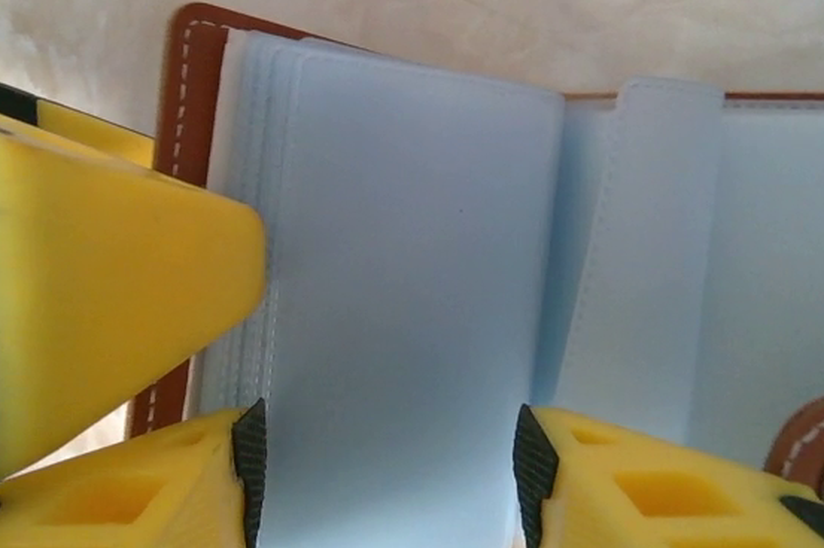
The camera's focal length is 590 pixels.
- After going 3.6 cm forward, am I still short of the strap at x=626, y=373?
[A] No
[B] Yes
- A
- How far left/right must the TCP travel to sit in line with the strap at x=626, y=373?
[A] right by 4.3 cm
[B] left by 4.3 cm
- A
